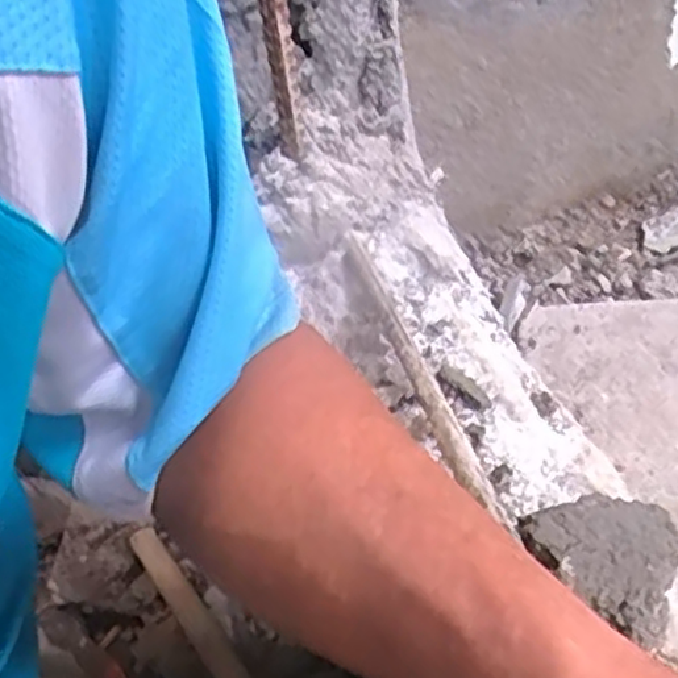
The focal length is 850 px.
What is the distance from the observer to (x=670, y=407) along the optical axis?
0.843m

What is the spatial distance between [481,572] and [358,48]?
0.330 meters

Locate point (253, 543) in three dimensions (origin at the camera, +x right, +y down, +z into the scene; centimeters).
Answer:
(-2.9, 7.0, 29.2)

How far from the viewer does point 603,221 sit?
1.156m

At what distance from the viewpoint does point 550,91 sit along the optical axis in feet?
3.572

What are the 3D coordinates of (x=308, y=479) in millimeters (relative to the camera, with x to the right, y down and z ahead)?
(-10, 48, 291)

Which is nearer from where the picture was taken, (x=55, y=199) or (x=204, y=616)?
(x=55, y=199)

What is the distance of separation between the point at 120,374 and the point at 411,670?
0.140m

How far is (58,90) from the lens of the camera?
0.698 feet

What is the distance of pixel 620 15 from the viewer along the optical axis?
3.472 ft

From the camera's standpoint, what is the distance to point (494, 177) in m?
1.125

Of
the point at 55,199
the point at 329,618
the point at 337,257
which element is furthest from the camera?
the point at 337,257

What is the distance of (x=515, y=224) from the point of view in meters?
1.169

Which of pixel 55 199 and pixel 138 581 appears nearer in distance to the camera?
pixel 55 199

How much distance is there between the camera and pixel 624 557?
0.301m

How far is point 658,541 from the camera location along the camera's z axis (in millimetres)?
315

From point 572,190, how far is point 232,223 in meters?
0.958

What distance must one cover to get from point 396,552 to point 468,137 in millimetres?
890

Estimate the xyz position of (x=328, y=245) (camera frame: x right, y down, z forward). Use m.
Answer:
(-0.006, -0.050, 0.457)

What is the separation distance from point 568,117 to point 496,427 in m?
0.847

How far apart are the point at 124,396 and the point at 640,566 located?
0.197 m

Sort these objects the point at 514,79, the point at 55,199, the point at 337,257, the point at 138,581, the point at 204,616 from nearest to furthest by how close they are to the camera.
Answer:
the point at 55,199 < the point at 337,257 < the point at 204,616 < the point at 138,581 < the point at 514,79

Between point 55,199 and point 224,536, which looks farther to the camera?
point 224,536
